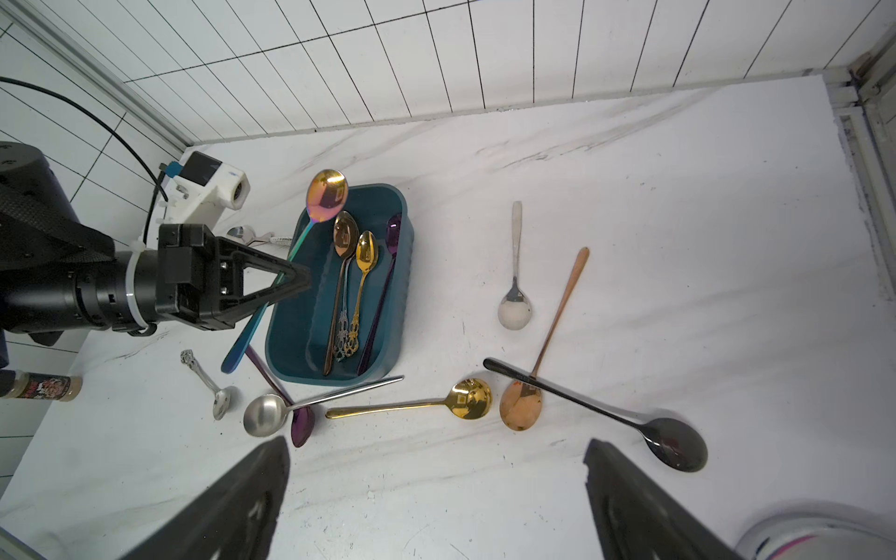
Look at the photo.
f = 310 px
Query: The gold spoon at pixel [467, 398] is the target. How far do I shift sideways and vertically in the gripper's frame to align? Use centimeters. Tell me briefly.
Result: Move 3.2cm right and 16.4cm down.
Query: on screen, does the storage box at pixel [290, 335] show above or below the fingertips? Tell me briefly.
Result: In the photo, the storage box at pixel [290, 335] is above the fingertips.
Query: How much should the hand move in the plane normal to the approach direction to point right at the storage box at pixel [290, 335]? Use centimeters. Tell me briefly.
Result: Go 19.0cm left and 15.3cm down.
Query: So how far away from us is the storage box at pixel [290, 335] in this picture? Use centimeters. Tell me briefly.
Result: The storage box sits about 40.7cm away.
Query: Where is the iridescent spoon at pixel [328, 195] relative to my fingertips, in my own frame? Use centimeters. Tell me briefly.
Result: You'd move 11.7cm left, 1.4cm up and 27.3cm forward.
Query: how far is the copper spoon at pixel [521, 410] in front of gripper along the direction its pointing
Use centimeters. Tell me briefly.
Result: 16.3cm from the fingertips.
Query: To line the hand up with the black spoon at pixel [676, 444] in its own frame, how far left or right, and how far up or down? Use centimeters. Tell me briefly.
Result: It's 21.5cm right and 15.9cm down.
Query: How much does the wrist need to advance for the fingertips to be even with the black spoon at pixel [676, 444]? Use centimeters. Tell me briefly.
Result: 12.8cm forward.
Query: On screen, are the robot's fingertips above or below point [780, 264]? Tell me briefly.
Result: The robot's fingertips appear below point [780, 264] in the photo.
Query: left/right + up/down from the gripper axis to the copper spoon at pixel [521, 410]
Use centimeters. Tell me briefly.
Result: Move the gripper 8.4cm right and 16.0cm down.
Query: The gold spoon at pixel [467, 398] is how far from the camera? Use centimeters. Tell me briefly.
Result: Estimated at 33.1cm.
